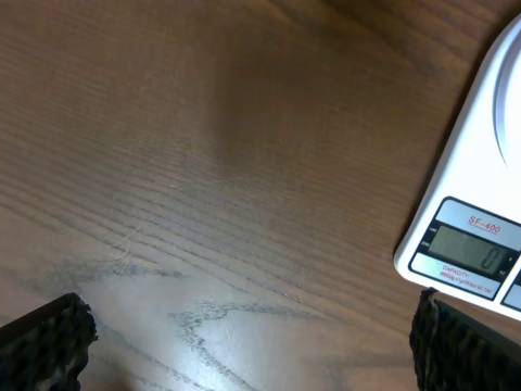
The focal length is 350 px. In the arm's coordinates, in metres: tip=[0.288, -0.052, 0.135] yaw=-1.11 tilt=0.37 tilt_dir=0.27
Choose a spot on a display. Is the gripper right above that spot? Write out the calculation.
Display: at (477, 254)
Where the gripper would land: (237, 224)
Offset right in the image: about 0.157 m
Offset up in the image: about -0.016 m
Image right, in the arm's axes = (cos(yaw), sin(yaw)) = (cos(-1.11), sin(-1.11)) = (0.445, -0.896)
Image up, in the arm's axes = (-sin(yaw), cos(yaw)) = (0.896, 0.445)
Move = offset right * image right + offset up * image up = 0.157 * (0.445, -0.896) + (-0.016) * (0.896, 0.445) = (0.056, -0.148) m
Goal = tip + move = (0.288, -0.052) + (0.056, -0.148) = (0.344, -0.200) m
Distance to move = sqrt(0.056^2 + (-0.148)^2) = 0.158 m
Lined up (within 0.02 m)? 0.158 >= 0.02, so no
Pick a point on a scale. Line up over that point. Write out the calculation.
Scale: at (498, 246)
Where the gripper would land: (237, 224)
Offset right in the image: about 0.170 m
Offset up in the image: about -0.010 m
Image right, in the arm's axes = (cos(yaw), sin(yaw)) = (cos(-1.11), sin(-1.11)) = (0.445, -0.896)
Image up, in the arm's axes = (-sin(yaw), cos(yaw)) = (0.896, 0.445)
Move = offset right * image right + offset up * image up = 0.170 * (0.445, -0.896) + (-0.010) * (0.896, 0.445) = (0.067, -0.157) m
Goal = tip + move = (0.288, -0.052) + (0.067, -0.157) = (0.355, -0.209) m
Distance to move = sqrt(0.067^2 + (-0.157)^2) = 0.171 m
Lined up before the move (within 0.02 m)? 0.171 >= 0.02, so no
